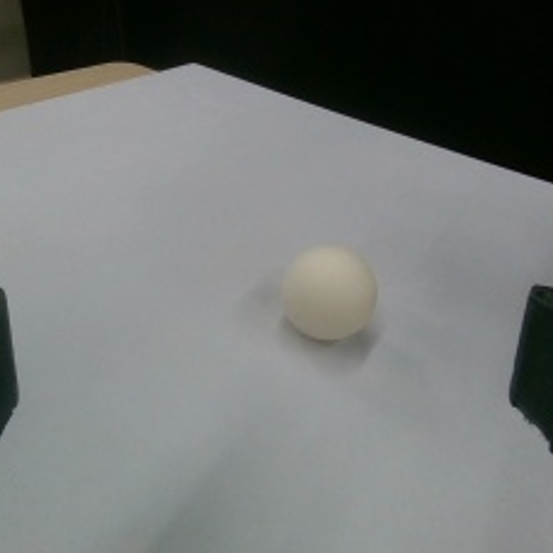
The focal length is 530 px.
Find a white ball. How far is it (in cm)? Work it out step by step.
Position in the image: (328, 280)
Opposite edges: (282, 292), (377, 292)
Size in pixels = 377 - 282 = 95 px
Physical size ≈ 3.8 cm
Depth = focal length · physical size / size in pixels = 530 · 3.8 / 95 = 21.2 cm
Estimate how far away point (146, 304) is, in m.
0.238
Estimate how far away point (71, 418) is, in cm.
18.5
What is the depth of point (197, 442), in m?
0.183
